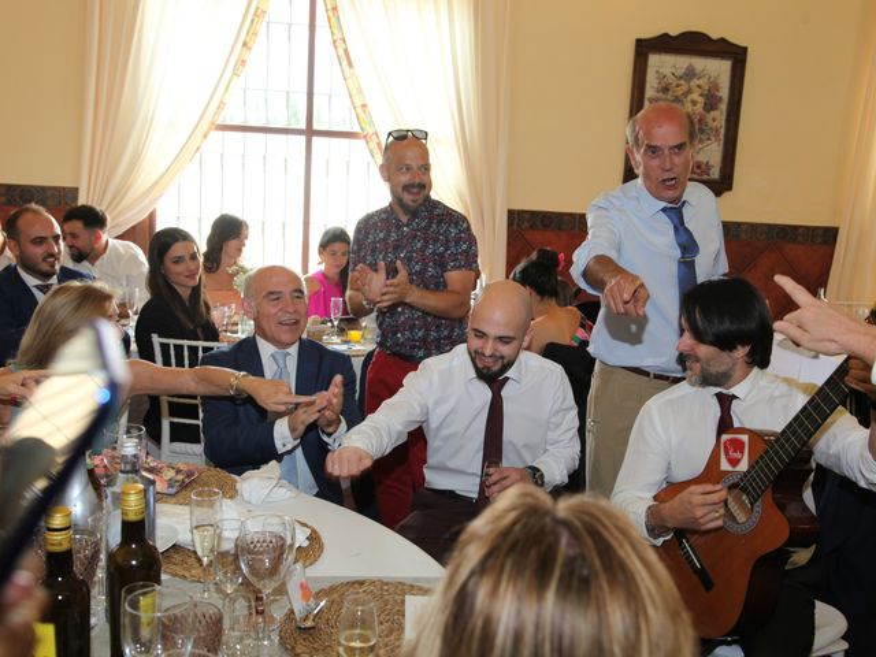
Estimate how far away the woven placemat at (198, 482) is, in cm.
198.1
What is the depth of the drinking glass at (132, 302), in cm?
498.8
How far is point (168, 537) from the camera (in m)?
1.603
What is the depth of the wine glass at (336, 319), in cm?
493.8
